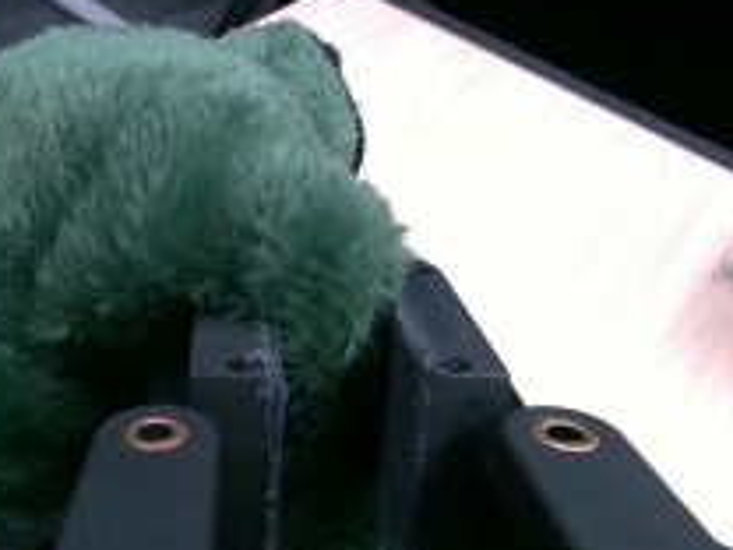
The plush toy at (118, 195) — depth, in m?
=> Relative to the camera, the plush toy at (118, 195) sits at a depth of 0.089 m.
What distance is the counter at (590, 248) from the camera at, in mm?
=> In this image, the depth of the counter at (590, 248) is roughly 554 mm.
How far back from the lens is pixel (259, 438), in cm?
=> The distance between the lens and pixel (259, 438) is 7.9 cm.
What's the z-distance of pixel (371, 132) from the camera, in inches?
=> From where the picture was taken, pixel (371, 132) is about 23.5 in away.
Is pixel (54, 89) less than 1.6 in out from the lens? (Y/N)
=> N
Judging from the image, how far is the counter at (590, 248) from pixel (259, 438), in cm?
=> distance from the counter at (590, 248) to pixel (259, 438) is roughly 50.3 cm
